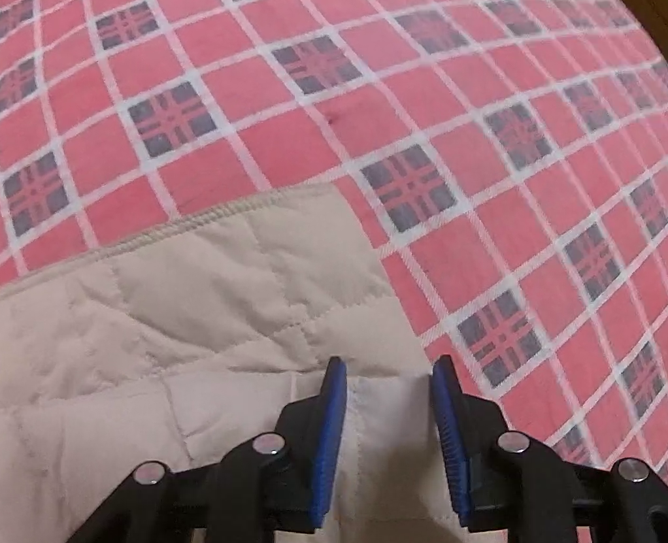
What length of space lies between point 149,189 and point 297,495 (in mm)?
186

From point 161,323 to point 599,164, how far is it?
311 millimetres

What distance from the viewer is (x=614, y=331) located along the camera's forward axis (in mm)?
226

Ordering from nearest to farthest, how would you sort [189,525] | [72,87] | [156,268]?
[189,525]
[156,268]
[72,87]

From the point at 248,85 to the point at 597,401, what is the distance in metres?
0.299

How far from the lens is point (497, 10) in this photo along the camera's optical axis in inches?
10.97

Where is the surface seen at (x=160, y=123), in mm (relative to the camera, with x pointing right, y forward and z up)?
(-104, 210, 85)

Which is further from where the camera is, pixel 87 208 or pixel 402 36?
pixel 402 36

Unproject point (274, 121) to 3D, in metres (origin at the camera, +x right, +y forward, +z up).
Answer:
(-0.036, 0.221, 0.086)

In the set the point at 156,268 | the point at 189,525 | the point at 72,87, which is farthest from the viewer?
the point at 72,87

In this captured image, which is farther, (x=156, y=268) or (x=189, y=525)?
(x=156, y=268)

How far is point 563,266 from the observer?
22.9 centimetres

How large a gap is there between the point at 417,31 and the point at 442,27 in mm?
25

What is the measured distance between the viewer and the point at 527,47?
0.894 ft

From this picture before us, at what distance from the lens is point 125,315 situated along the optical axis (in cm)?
15.2

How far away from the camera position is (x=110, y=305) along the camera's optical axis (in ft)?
0.498

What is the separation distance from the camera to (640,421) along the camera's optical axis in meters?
0.215

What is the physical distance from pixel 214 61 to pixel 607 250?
0.297 m

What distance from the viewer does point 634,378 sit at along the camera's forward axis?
0.221 metres

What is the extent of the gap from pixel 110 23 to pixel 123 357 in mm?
239

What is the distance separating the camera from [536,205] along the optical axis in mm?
236

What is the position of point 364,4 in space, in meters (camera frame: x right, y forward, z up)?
(0.017, 0.254, 0.200)

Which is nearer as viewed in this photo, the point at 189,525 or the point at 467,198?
the point at 189,525
